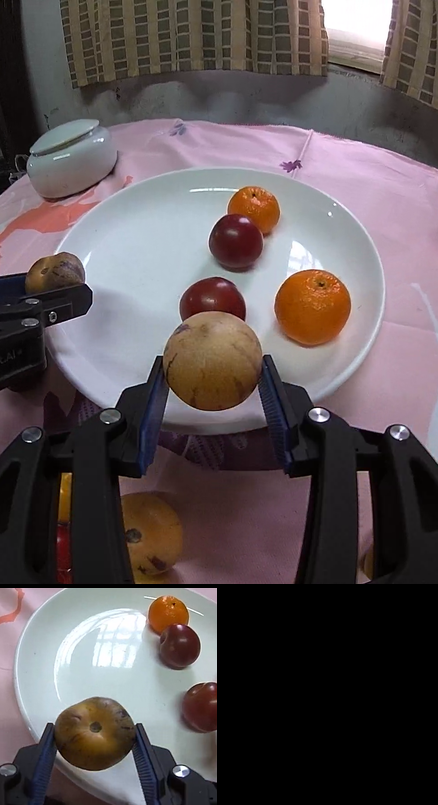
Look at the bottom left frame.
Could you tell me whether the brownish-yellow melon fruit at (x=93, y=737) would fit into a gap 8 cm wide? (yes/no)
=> Yes
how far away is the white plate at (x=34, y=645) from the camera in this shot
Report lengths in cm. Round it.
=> Its depth is about 18 cm.
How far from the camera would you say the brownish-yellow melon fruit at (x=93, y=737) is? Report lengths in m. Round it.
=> It's about 0.10 m away.
